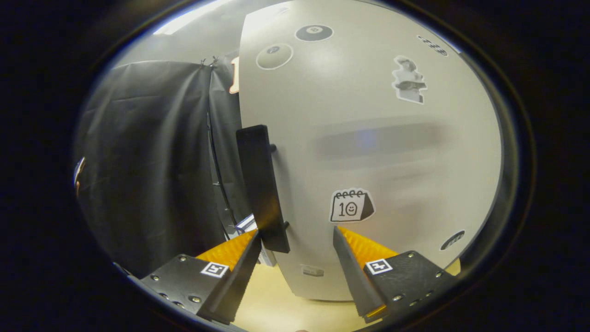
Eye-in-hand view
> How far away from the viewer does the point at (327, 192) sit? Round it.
13 centimetres.
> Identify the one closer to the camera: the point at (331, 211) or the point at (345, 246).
The point at (345, 246).
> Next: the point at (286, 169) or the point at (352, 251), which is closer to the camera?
The point at (352, 251).
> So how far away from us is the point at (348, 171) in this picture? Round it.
12 centimetres.
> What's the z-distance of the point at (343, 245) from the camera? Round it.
11 centimetres.
